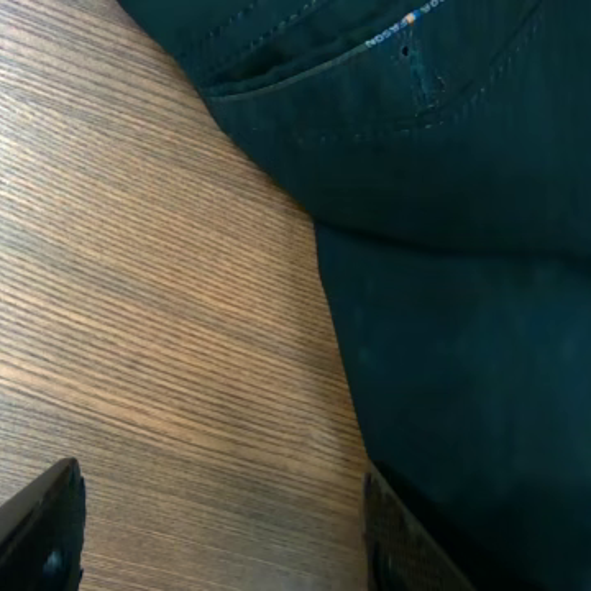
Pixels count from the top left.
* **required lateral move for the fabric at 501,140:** Right
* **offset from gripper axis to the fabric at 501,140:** Right: 3 inches / up: 2 inches
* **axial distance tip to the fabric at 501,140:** 3 inches
